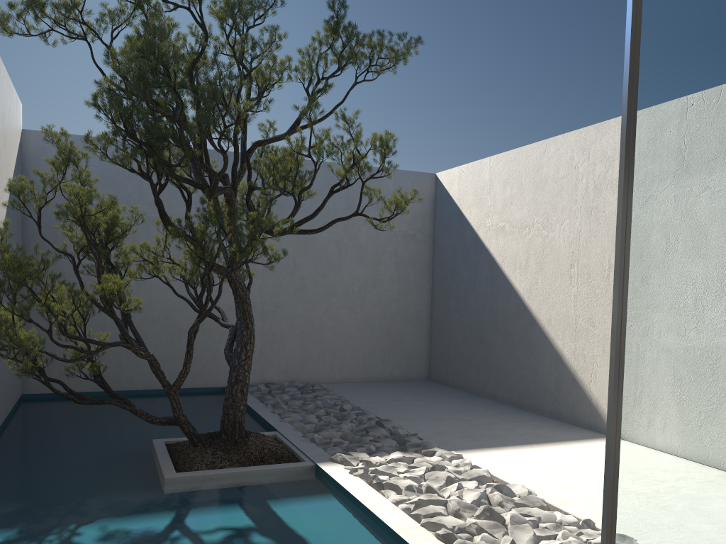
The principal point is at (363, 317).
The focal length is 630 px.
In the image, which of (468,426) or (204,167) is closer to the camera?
(204,167)

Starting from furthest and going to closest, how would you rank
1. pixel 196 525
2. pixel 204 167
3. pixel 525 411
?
pixel 525 411, pixel 204 167, pixel 196 525

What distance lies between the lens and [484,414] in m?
6.20

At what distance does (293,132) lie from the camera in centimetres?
409

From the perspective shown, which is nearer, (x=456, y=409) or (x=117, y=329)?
(x=456, y=409)

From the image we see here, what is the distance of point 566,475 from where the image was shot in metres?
4.23

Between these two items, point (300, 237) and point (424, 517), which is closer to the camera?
point (424, 517)

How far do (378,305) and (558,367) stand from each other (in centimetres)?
273

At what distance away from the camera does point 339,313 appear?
7.91 m

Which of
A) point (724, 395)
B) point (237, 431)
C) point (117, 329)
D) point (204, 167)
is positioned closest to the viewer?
point (724, 395)

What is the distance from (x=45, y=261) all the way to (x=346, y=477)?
219 centimetres

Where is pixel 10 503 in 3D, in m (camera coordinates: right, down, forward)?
(-2.00, 1.06, 3.56)

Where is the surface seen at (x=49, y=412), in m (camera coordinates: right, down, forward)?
(-2.98, 0.91, 5.96)

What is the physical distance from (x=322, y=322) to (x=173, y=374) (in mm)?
1880

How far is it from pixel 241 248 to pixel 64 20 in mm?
1590

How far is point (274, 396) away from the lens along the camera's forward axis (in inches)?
264

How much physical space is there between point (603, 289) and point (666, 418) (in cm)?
364

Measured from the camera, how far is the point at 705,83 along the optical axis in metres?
2.10

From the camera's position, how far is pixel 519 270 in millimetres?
6649

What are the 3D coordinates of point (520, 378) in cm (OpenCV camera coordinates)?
(166, 65, 663)

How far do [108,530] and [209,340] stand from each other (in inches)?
166

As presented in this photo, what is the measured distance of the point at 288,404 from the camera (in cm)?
637

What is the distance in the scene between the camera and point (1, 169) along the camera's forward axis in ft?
16.8
